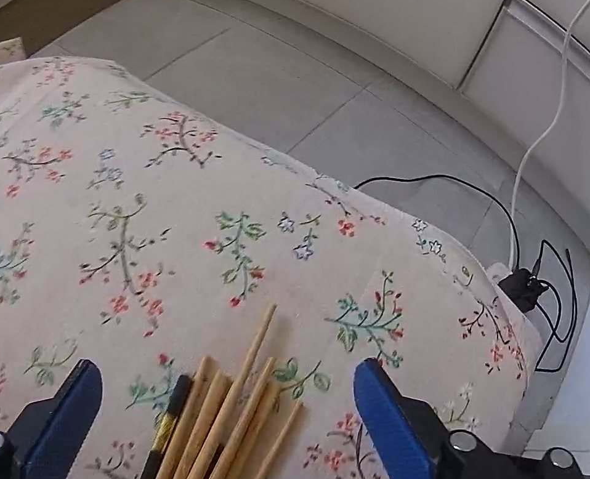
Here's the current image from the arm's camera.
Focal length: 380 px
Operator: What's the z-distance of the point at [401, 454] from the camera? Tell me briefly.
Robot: The point at [401, 454] sits 79 millimeters from the camera.
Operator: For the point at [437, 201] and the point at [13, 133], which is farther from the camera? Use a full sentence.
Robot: Of the point at [437, 201] and the point at [13, 133], the one farther from the camera is the point at [437, 201].
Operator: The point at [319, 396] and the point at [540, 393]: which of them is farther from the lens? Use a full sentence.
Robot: Comparing the point at [540, 393] and the point at [319, 396], the more distant object is the point at [540, 393].
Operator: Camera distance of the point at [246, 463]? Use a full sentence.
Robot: From the viewpoint of this photo, the point at [246, 463] is 160 millimeters away.
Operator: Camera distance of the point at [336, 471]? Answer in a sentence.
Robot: The camera's distance to the point at [336, 471] comes out to 164 millimeters.
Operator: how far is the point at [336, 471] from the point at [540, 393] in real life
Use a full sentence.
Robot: The distance from the point at [540, 393] to the point at [336, 471] is 479 millimeters.
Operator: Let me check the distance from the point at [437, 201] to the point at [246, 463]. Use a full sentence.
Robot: The segment joining the point at [437, 201] and the point at [246, 463] has a length of 497 millimeters.
